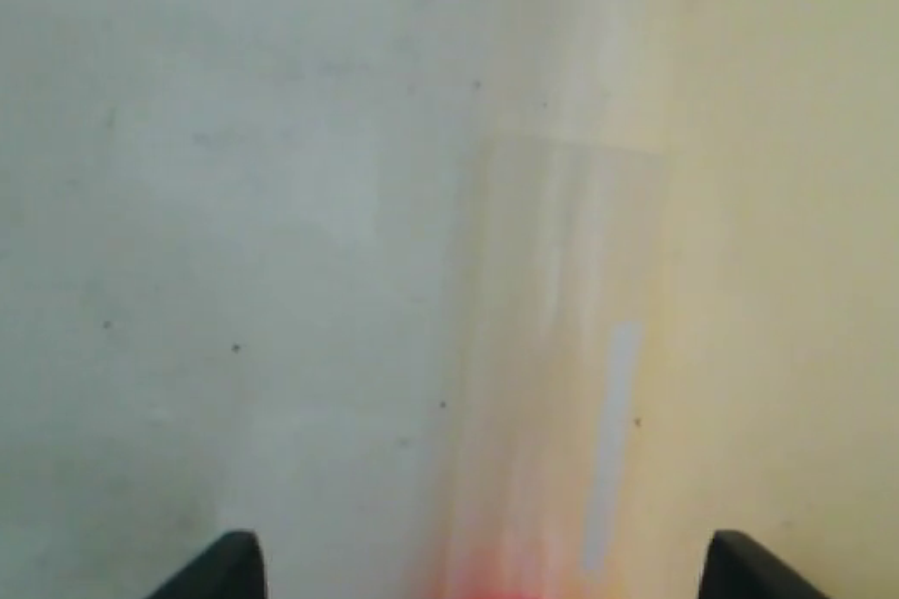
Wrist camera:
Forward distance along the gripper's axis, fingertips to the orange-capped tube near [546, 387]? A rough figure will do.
Still 5 cm.
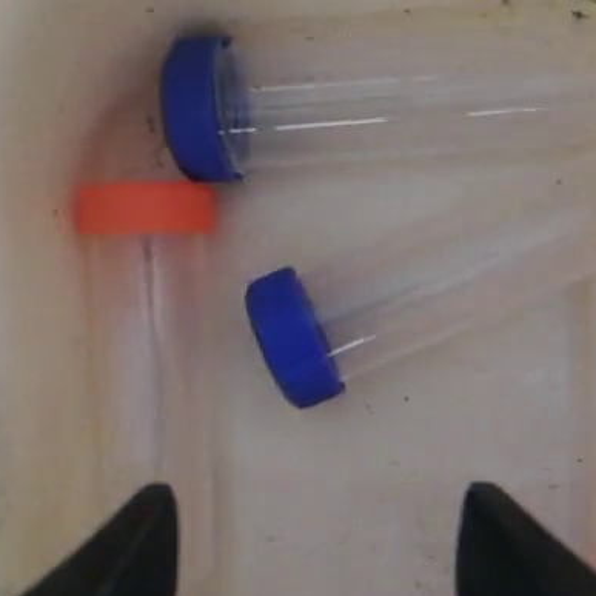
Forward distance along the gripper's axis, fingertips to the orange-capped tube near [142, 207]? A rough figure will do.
Still 9 cm.
